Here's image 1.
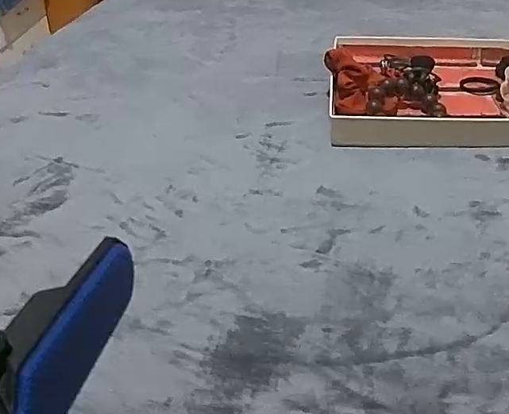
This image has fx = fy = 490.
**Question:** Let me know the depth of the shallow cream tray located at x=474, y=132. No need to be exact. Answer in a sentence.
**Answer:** The shallow cream tray located at x=474, y=132 has a depth from the camera of 45 cm.

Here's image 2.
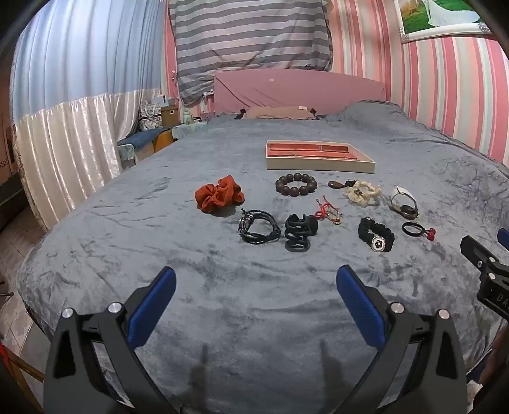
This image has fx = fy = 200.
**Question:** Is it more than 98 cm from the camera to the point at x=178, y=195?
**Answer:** no

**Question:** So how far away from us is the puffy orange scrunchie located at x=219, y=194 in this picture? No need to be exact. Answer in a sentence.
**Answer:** The z-distance from the camera to the puffy orange scrunchie located at x=219, y=194 is 34 cm.

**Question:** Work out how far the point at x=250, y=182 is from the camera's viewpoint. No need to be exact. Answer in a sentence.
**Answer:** Seen from the camera, the point at x=250, y=182 lies at a depth of 46 cm.

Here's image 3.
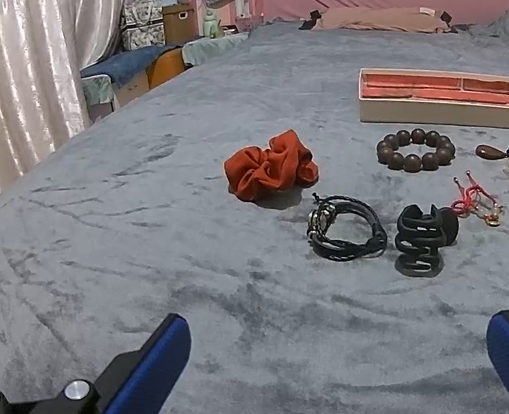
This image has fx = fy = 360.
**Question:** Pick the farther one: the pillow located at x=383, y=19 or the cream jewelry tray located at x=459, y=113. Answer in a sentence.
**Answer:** Of the pillow located at x=383, y=19 and the cream jewelry tray located at x=459, y=113, the more remote from the camera is the pillow.

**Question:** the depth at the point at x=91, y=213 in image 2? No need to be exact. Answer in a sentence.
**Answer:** In camera coordinates, the point at x=91, y=213 in image 2 has a depth of 36 cm.

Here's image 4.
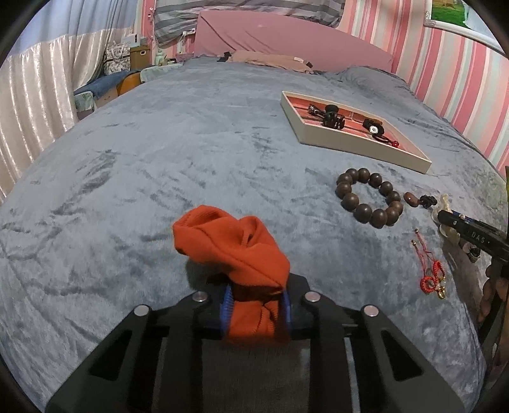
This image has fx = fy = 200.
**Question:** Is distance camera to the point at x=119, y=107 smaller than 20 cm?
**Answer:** no

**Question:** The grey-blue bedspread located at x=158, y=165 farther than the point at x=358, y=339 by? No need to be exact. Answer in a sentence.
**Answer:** Seen from the camera, the grey-blue bedspread located at x=158, y=165 lies further off than the point at x=358, y=339 by about 15 cm.

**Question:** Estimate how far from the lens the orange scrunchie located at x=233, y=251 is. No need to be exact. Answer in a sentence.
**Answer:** The estimated depth of the orange scrunchie located at x=233, y=251 from the camera is 9 cm.

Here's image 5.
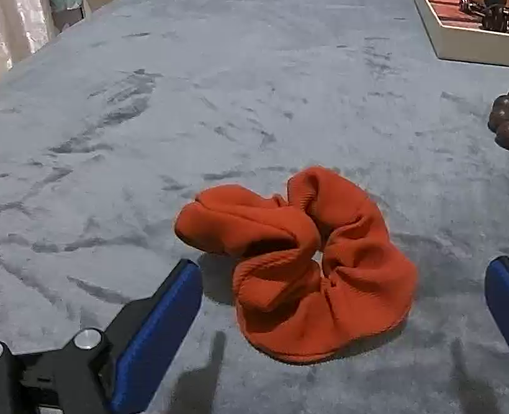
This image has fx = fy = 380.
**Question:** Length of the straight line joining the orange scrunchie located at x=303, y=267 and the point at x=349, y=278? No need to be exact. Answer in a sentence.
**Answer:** From the orange scrunchie located at x=303, y=267 to the point at x=349, y=278 it is 2 cm.

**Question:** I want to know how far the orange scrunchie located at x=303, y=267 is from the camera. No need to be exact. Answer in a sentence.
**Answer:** The distance from the camera to the orange scrunchie located at x=303, y=267 is 14 cm.

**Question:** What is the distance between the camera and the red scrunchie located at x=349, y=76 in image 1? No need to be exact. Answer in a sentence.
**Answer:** The depth of the red scrunchie located at x=349, y=76 in image 1 is 52 cm.

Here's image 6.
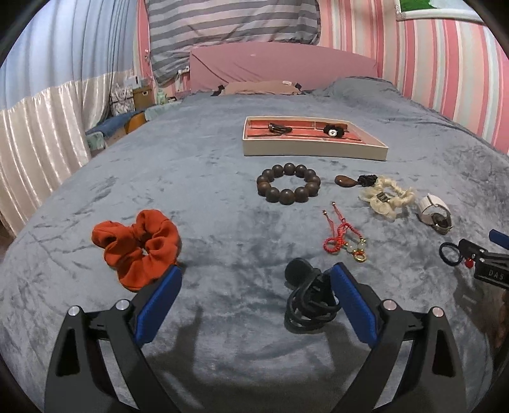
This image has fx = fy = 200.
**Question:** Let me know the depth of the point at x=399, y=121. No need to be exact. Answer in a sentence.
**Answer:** Looking through the camera, the point at x=399, y=121 is about 68 cm away.

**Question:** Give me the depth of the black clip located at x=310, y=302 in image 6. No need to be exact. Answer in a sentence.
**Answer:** The black clip located at x=310, y=302 in image 6 appears at a camera distance of 11 cm.

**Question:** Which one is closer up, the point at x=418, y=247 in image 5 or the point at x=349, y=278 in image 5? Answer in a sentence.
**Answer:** For the point at x=418, y=247 in image 5 versus the point at x=349, y=278 in image 5, closer to the camera is the point at x=349, y=278 in image 5.

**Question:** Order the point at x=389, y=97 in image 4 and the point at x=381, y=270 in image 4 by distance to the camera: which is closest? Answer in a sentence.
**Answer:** Comparing how far the point at x=389, y=97 in image 4 and the point at x=381, y=270 in image 4 are from the camera, the nearer is the point at x=381, y=270 in image 4.

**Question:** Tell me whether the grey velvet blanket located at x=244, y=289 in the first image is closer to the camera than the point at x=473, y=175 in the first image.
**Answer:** yes

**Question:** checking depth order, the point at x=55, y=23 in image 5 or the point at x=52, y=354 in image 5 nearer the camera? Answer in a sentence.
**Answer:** Of the point at x=55, y=23 in image 5 and the point at x=52, y=354 in image 5, nearest the camera position is the point at x=52, y=354 in image 5.

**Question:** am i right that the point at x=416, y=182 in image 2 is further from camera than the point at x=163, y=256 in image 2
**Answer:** yes

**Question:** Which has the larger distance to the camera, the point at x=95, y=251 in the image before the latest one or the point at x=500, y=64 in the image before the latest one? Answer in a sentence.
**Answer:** Of the point at x=95, y=251 in the image before the latest one and the point at x=500, y=64 in the image before the latest one, the camera is farther from the point at x=500, y=64 in the image before the latest one.

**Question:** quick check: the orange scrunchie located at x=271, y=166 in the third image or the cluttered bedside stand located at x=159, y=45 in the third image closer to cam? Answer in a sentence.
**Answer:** Of the two, the orange scrunchie located at x=271, y=166 in the third image and the cluttered bedside stand located at x=159, y=45 in the third image, the one nearest the camera is the orange scrunchie.

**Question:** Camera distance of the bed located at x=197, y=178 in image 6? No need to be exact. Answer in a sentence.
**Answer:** The depth of the bed located at x=197, y=178 in image 6 is 31 cm.

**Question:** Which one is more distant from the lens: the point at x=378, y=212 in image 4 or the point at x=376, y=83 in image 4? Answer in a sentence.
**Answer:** Comparing the point at x=376, y=83 in image 4 and the point at x=378, y=212 in image 4, the more distant object is the point at x=376, y=83 in image 4.

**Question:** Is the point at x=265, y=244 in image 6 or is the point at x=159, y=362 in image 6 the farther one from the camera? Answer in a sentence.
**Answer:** Of the point at x=265, y=244 in image 6 and the point at x=159, y=362 in image 6, the more remote from the camera is the point at x=265, y=244 in image 6.

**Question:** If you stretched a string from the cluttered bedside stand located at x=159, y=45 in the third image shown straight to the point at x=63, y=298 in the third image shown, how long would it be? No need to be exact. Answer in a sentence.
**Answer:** From the cluttered bedside stand located at x=159, y=45 in the third image shown to the point at x=63, y=298 in the third image shown it is 210 cm.

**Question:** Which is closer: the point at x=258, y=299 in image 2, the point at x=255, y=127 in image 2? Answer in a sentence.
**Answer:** The nearer to the camera, of the point at x=258, y=299 in image 2 and the point at x=255, y=127 in image 2, is the point at x=258, y=299 in image 2.

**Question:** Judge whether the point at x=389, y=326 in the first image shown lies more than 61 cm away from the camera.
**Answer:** no

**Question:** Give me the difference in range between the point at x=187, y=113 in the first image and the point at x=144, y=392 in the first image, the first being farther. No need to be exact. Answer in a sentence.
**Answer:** The front-to-back separation from the point at x=144, y=392 in the first image back to the point at x=187, y=113 in the first image is 28 cm.

